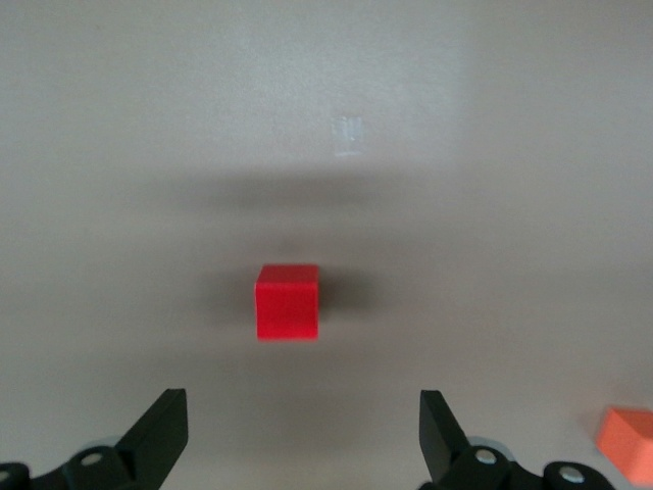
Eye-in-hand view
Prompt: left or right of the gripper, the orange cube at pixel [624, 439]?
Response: right

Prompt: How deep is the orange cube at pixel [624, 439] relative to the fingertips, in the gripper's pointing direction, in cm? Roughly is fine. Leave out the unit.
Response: 22

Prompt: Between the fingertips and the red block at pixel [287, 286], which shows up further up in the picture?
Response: the red block at pixel [287, 286]

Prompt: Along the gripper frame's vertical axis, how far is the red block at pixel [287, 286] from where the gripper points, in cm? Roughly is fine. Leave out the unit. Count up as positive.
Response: 2

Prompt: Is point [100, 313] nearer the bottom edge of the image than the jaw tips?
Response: no

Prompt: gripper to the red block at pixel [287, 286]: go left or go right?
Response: left

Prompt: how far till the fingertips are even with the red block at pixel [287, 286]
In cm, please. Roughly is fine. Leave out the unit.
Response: 15

